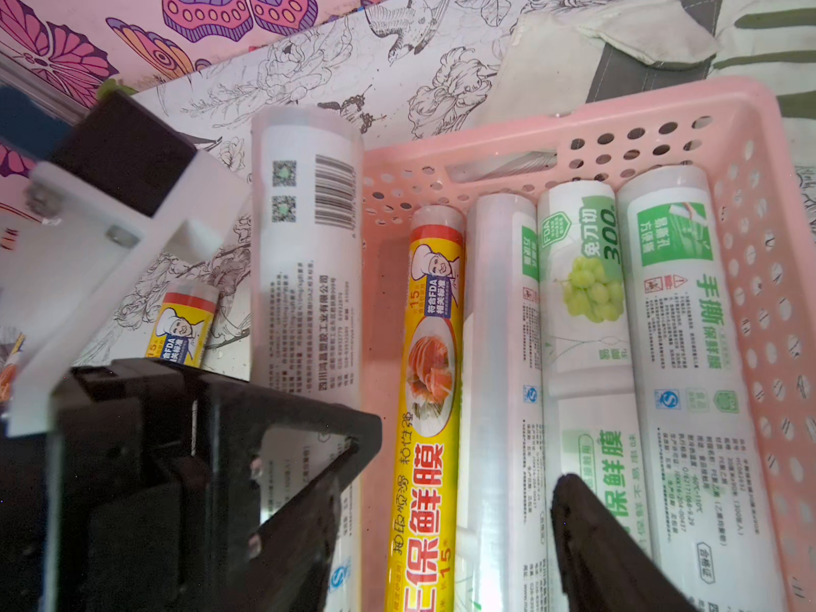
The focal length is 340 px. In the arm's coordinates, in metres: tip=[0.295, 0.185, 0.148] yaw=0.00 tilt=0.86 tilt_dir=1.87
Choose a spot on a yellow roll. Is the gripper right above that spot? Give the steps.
Yellow roll: pixel (433, 371)
Where the gripper would land: (507, 468)
Gap right in the image ≈ -0.044 m
Gap up in the image ≈ 0.049 m
Image right, in the arm's axes = (cos(yaw), sin(yaw)) = (cos(0.00), sin(0.00)) = (1.000, 0.000)
Image up, in the arm's axes = (-sin(yaw), cos(yaw)) = (0.000, 1.000)
Move = gap right × image right + gap up × image up = -0.044 × (1.000, 0.000) + 0.049 × (0.000, 1.000) = (-0.044, 0.049) m
Goal = tip + move = (0.295, 0.185) + (-0.044, 0.049) = (0.251, 0.234) m
Distance to move = √((-0.044)² + 0.049²) = 0.066 m
Lined up (within 0.02 m)? 0.066 ≥ 0.02, so no
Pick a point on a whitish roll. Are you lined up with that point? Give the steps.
Whitish roll: pixel (307, 265)
Where the gripper would land: (507, 468)
Gap right in the image ≈ -0.056 m
Gap up in the image ≈ 0.071 m
Image right, in the arm's axes = (cos(yaw), sin(yaw)) = (cos(0.00), sin(0.00)) = (1.000, 0.000)
Image up, in the arm's axes = (-sin(yaw), cos(yaw)) = (0.000, 1.000)
Move = gap right × image right + gap up × image up = -0.056 × (1.000, 0.000) + 0.071 × (0.000, 1.000) = (-0.056, 0.071) m
Goal = tip + move = (0.295, 0.185) + (-0.056, 0.071) = (0.239, 0.256) m
Distance to move = √((-0.056)² + 0.071²) = 0.090 m
Lined up (within 0.02 m)? 0.090 ≥ 0.02, so no
